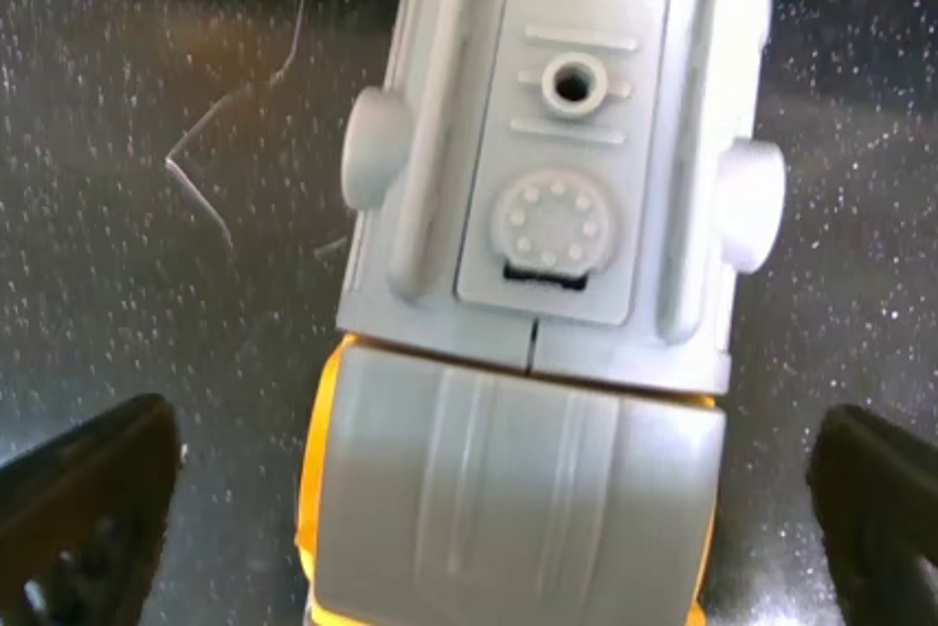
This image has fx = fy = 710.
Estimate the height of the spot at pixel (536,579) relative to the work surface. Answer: approx. 6.7 centimetres
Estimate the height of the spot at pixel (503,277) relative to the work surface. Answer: approx. 7.0 centimetres
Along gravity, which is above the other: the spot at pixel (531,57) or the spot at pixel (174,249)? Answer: the spot at pixel (531,57)
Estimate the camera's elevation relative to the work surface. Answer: approx. 14.1 centimetres
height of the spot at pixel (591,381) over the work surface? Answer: approx. 6.8 centimetres
